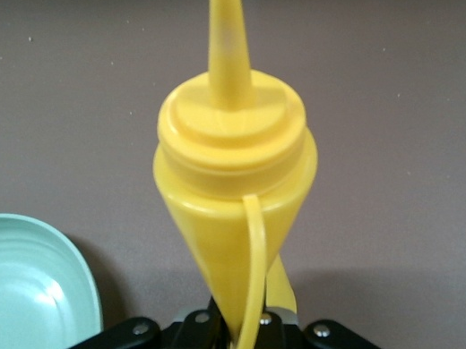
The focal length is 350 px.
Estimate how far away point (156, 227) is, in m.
0.26
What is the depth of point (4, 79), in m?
0.35
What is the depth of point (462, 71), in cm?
29.6
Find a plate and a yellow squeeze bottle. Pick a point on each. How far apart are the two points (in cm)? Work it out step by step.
Plate: pixel (38, 297), depth ≈ 24.1 cm
Yellow squeeze bottle: pixel (235, 160), depth ≈ 9.1 cm
Offset in the image plane ≈ 17.8 cm
Depth offset = 24.1 - 9.1 = 15.0 cm
Distance = sqrt(offset in the image plane^2 + depth offset^2) = sqrt(17.8^2 + 15.0^2) = 23.3 cm
